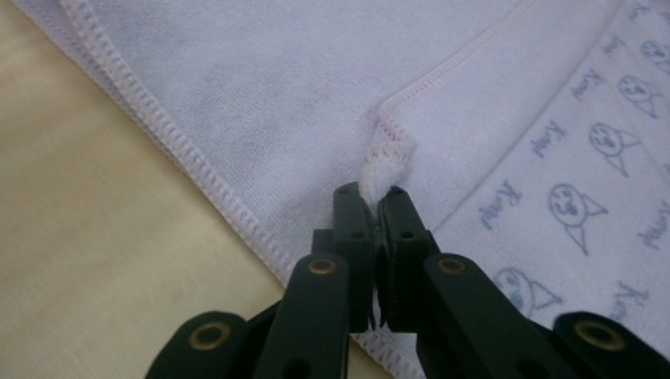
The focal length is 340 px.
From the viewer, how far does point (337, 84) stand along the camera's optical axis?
0.494 feet

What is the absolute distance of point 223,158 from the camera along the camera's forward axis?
10.7 centimetres

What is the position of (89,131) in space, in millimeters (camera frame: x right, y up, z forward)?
(-84, 20, 116)

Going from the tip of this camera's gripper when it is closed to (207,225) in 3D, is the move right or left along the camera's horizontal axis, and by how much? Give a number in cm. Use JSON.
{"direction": "left", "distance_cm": 5.3}

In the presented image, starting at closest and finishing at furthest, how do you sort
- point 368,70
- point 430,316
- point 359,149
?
point 430,316, point 359,149, point 368,70

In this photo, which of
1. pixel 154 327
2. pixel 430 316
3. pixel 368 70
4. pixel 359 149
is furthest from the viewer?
pixel 368 70

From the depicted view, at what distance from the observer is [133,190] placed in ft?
0.373

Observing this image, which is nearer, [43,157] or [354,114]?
[43,157]

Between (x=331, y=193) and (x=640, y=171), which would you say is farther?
(x=640, y=171)

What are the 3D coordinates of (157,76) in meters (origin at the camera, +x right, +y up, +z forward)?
(-0.058, 0.037, 0.112)

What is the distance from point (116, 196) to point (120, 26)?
5.6 cm

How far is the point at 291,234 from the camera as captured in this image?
10.3 cm

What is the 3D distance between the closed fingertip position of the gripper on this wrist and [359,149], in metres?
0.031

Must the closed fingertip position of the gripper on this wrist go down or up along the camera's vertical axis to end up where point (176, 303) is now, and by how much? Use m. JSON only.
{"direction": "down", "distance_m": 0.028}

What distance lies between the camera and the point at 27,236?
0.100 metres

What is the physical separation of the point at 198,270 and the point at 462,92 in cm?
14.5

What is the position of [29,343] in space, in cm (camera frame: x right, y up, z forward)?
(-8.2, -4.1, 9.1)

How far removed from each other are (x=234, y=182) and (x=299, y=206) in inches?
0.83

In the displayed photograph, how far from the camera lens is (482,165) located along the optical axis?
15.2 centimetres

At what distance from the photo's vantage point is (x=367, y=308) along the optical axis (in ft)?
0.262

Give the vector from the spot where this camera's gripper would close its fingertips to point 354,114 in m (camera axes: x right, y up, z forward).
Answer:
(-0.001, 0.039, 0.031)

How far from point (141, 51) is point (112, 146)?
0.110 feet

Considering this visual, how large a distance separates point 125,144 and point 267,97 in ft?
0.172

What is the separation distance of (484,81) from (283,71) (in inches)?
4.17

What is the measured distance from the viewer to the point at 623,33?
220mm

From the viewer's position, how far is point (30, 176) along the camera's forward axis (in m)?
0.105
